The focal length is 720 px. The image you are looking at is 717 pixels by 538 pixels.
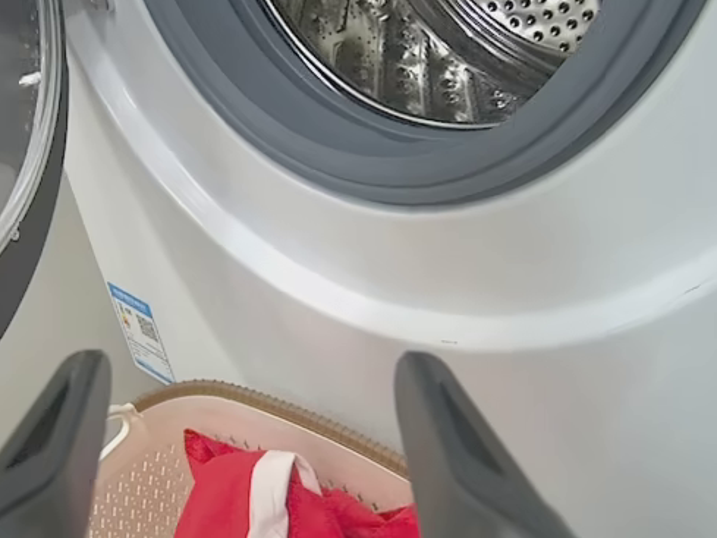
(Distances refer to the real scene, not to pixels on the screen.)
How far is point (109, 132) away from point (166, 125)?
0.174ft

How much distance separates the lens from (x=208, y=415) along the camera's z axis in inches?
20.68

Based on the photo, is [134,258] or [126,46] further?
[134,258]

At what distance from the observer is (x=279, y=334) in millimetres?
498

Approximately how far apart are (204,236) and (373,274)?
0.432 feet

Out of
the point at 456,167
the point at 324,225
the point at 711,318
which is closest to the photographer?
the point at 711,318

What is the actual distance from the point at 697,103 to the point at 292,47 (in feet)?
0.89

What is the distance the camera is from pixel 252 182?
0.46 meters

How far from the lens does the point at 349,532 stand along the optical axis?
17.52 inches

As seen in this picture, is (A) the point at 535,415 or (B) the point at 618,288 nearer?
(B) the point at 618,288

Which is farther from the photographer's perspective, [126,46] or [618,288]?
[126,46]

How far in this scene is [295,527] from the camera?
1.408 ft

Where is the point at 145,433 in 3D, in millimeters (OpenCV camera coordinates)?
(-157, 124, 521)

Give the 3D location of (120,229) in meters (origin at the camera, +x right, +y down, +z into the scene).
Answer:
(-0.193, -0.032, 0.568)

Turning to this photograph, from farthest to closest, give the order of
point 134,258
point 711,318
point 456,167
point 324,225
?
point 134,258 > point 324,225 > point 456,167 > point 711,318

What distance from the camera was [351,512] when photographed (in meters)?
0.46

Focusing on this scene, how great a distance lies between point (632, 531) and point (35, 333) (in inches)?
25.55

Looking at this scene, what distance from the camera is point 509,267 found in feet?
1.22

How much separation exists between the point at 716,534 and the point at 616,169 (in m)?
0.17

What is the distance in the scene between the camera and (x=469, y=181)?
1.164ft

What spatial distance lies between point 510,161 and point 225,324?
27.7cm

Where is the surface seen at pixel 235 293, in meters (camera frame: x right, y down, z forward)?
(-0.087, 0.019, 0.507)

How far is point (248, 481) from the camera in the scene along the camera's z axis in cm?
44.1
